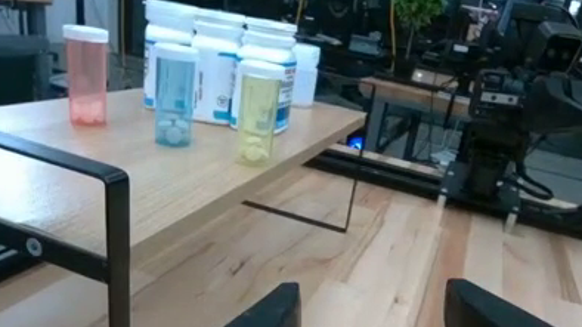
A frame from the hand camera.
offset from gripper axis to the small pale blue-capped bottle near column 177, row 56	Left by 10.3cm, up by 5.0cm.
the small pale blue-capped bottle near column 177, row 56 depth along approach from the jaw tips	21.2cm.
